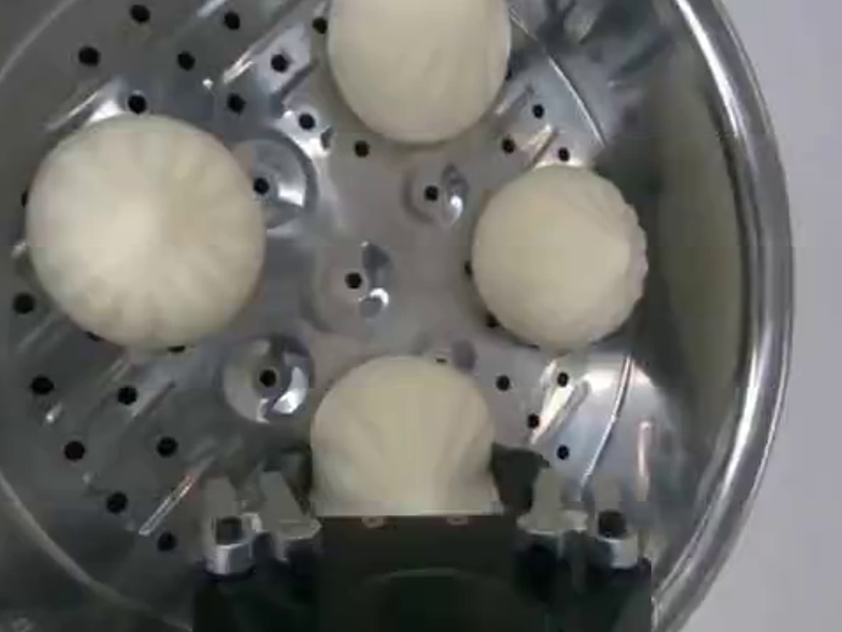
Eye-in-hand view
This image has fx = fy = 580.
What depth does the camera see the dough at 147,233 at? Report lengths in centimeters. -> Roughly 16.7 centimeters from the viewpoint.
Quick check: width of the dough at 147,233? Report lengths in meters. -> Probably around 0.070 meters.
